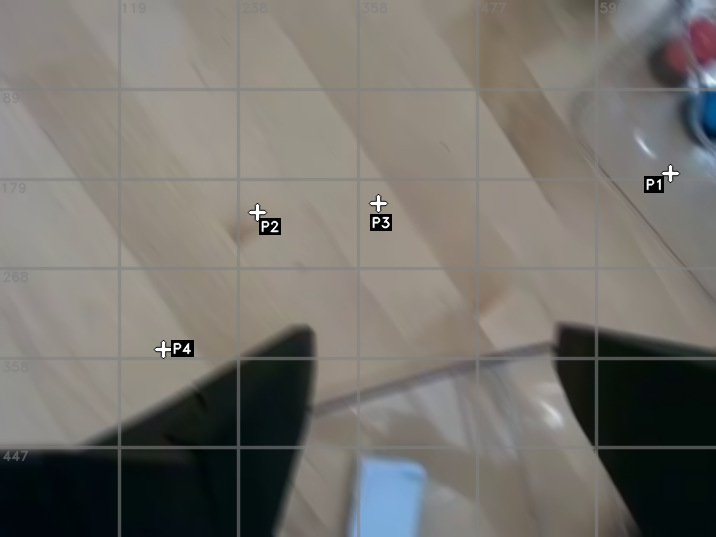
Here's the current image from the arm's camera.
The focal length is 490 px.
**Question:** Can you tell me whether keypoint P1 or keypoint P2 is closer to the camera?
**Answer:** keypoint P2

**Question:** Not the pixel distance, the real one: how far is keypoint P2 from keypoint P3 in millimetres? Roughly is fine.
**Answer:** 71 millimeters

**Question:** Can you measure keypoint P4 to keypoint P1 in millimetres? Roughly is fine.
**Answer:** 372 millimeters

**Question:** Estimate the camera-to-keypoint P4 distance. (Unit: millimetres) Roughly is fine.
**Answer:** 256 millimeters

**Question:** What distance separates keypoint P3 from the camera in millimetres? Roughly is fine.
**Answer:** 294 millimeters

